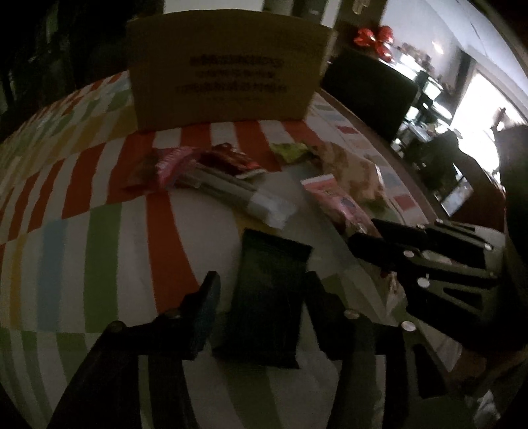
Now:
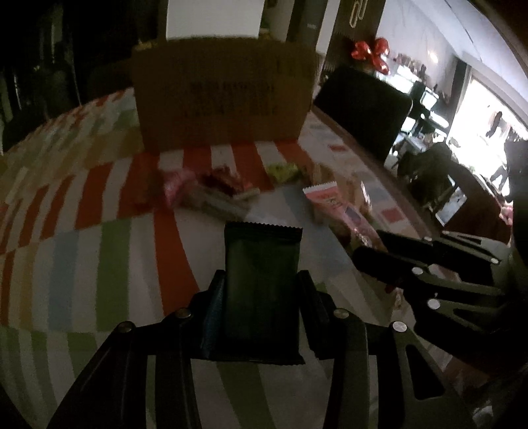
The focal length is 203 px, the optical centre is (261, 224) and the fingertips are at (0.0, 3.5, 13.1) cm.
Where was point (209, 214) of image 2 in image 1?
[208, 195]
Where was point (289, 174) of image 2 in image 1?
[298, 153]
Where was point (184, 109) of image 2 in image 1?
[183, 84]
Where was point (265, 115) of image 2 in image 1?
[270, 93]
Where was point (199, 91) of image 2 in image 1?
[199, 65]
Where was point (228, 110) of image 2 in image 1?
[230, 86]
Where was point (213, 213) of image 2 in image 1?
[213, 194]
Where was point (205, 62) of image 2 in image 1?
[206, 35]
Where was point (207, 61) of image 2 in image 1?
[208, 34]
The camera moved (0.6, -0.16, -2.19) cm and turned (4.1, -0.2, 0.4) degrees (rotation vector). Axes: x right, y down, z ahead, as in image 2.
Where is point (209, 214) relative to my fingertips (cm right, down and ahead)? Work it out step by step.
Same point in image 1: (208, 195)
Lens distortion: small
With the camera's turn undone = (208, 195) rotated by (-4.1, 0.2, -0.4) degrees = (209, 210)
Parallax in y = 210 - 214 = -4 px, too small to triangulate
Depth ~ 19.4 cm
Right of the camera = (x - centre x) * depth / focal length = (209 - 261) * 19.4 / 203 = -5.0 cm
Down from the camera = (y - centre y) * depth / focal length = (214 - 224) * 19.4 / 203 = -1.0 cm
Offset = (right, down, depth) - fingertips = (-5.0, -1.0, 19.4) - (0.0, 3.5, 13.1) = (-5.0, -4.5, 6.3) cm
Would the fingertips close on that exact spot? no
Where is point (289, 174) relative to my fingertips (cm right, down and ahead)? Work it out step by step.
Same point in image 1: (298, 153)
Lens distortion: small
With the camera's turn undone = (298, 153) rotated by (-4.1, 0.2, -0.4) degrees = (297, 169)
Parallax in x = 297 - 289 = 8 px, too small to triangulate
Depth ~ 22.9 cm
Right of the camera ~ 3.2 cm
Down from the camera ~ -5.8 cm
Offset = (right, down, depth) - fingertips = (3.2, -5.8, 22.9) - (0.0, 3.5, 13.1) = (3.2, -9.3, 9.8) cm
Would the fingertips close on that exact spot? no
